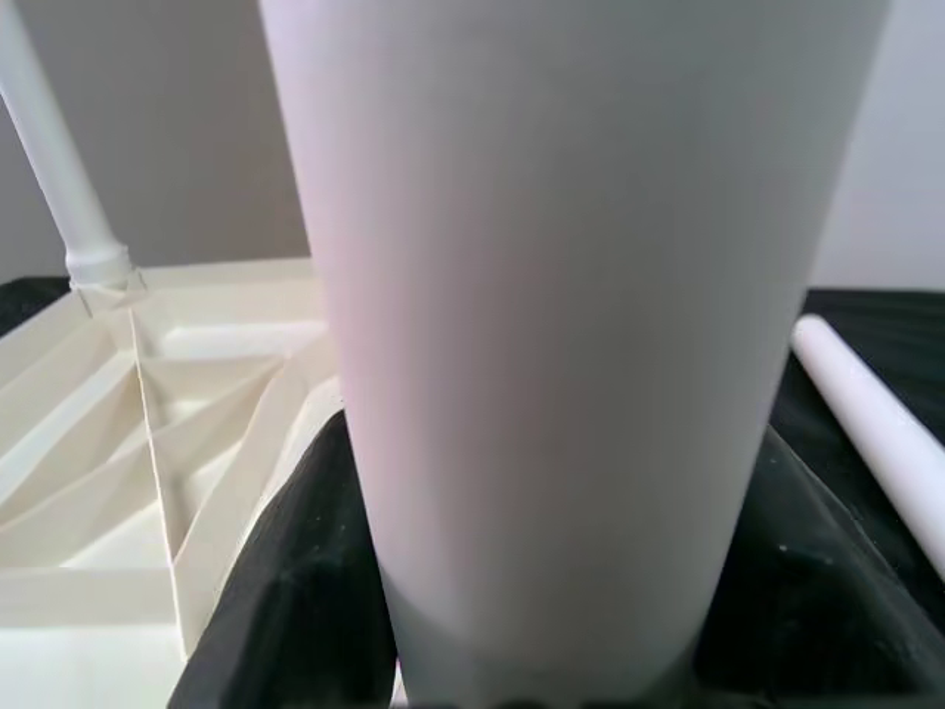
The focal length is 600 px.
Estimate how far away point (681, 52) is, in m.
0.04
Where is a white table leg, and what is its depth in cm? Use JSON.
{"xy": [576, 296], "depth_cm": 4.9}
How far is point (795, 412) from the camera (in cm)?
29.6
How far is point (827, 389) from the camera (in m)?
0.30
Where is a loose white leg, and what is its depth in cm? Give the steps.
Pixel: (871, 429)
Opposite edges: (861, 455), (916, 419)
Size in the image = sqrt((916 - 861)^2 + (455 - 419)^2) = 66 px
Real size ≈ 2.8 cm
Distance from the camera = focal length * real size / size in the image = 600 * 2.8 / 66 = 25.5 cm
